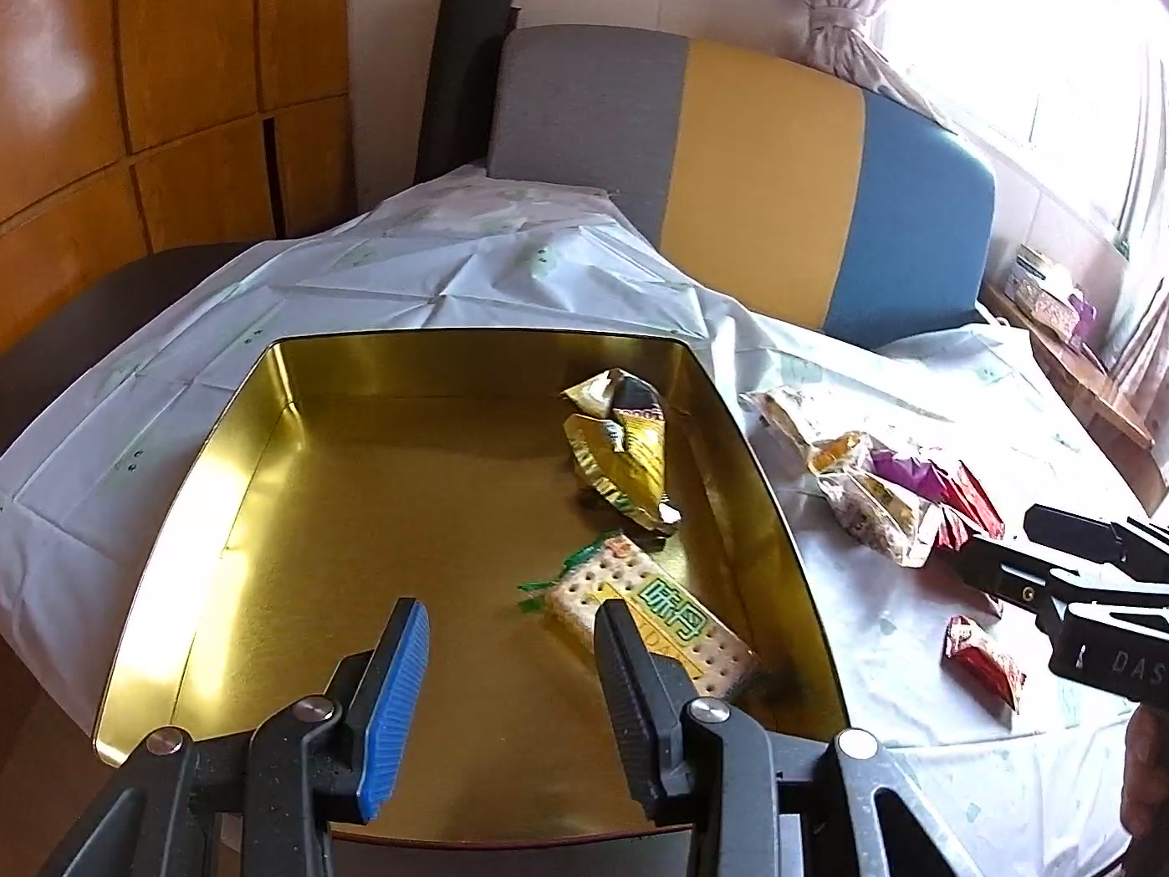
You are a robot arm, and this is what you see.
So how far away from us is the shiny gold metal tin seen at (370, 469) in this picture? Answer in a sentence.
The depth is 29.2 centimeters.

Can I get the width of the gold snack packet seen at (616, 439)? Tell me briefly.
Around 4.7 centimeters, I'd say.

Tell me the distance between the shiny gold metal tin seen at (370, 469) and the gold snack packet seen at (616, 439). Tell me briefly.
Just about 14.1 centimeters.

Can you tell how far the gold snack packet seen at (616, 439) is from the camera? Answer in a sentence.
The depth is 24.9 centimeters.

